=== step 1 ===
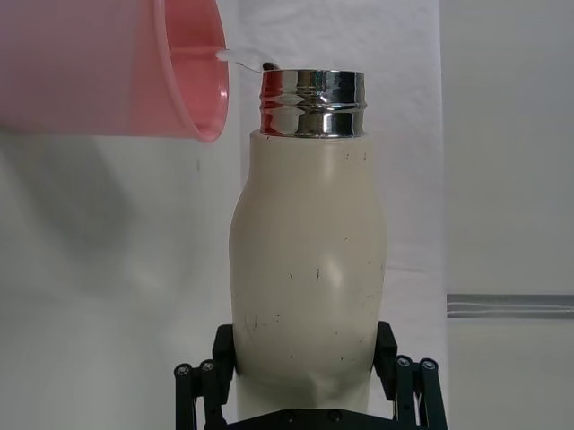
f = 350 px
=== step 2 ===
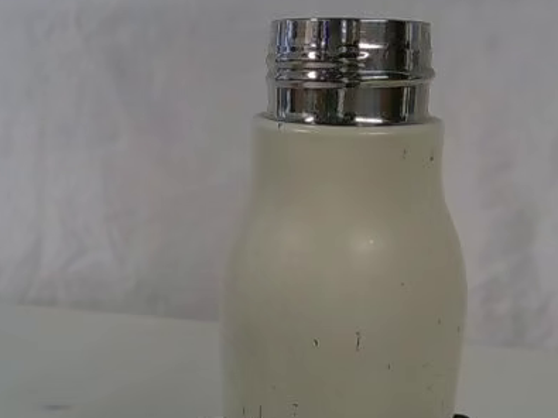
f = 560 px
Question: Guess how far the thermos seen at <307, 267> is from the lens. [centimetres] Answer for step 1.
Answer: 13.0 cm

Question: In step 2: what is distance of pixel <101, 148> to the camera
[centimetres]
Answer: 59.2 cm

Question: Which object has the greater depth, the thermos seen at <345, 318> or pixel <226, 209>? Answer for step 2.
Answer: Pixel <226, 209>

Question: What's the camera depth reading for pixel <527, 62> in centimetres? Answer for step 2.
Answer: 48.8 cm

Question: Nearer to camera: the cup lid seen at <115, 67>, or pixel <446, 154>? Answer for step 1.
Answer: The cup lid seen at <115, 67>

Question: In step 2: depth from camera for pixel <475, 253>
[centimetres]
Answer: 52.9 cm

